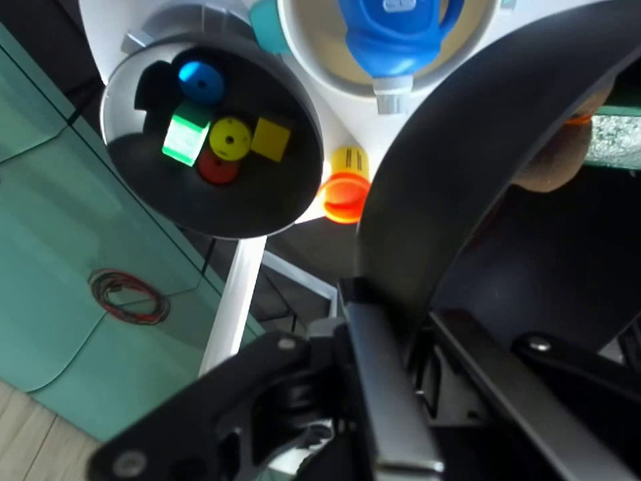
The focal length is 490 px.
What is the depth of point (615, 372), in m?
0.110
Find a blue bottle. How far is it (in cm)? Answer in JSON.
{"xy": [394, 33], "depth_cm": 26.8}
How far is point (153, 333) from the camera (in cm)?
222.1
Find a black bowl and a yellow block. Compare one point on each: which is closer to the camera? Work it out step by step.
Black bowl: pixel (448, 168), depth ~ 12.2 cm
Yellow block: pixel (271, 139), depth ~ 40.7 cm
Comparison: 12.2 < 40.7
Answer: black bowl
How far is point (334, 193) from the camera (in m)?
0.423
